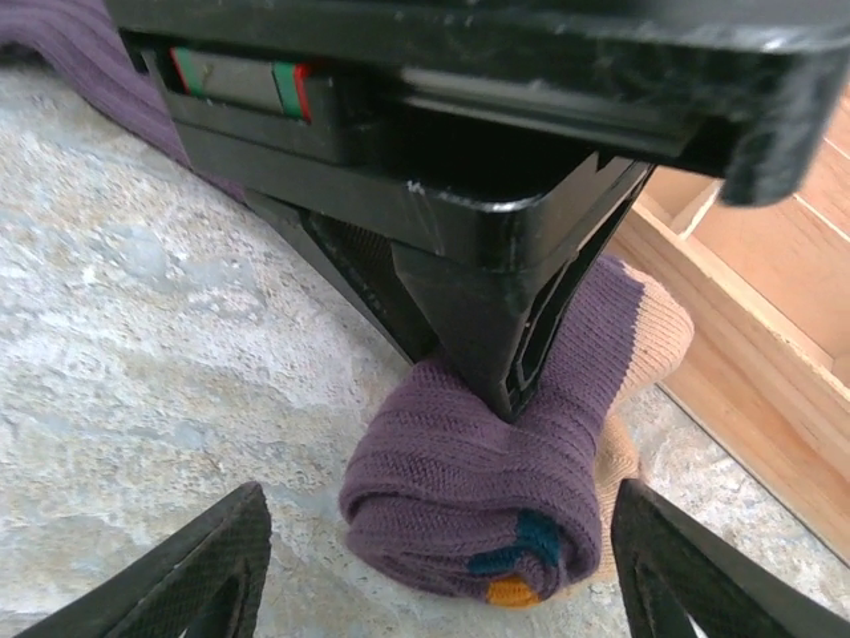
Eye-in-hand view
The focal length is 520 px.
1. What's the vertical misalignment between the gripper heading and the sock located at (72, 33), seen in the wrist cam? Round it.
Up: 8 centimeters
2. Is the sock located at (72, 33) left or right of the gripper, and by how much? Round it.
Left: 13 centimeters
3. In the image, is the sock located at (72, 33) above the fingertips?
Yes
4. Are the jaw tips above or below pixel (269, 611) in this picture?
Above
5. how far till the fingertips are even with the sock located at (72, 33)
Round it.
13 centimeters
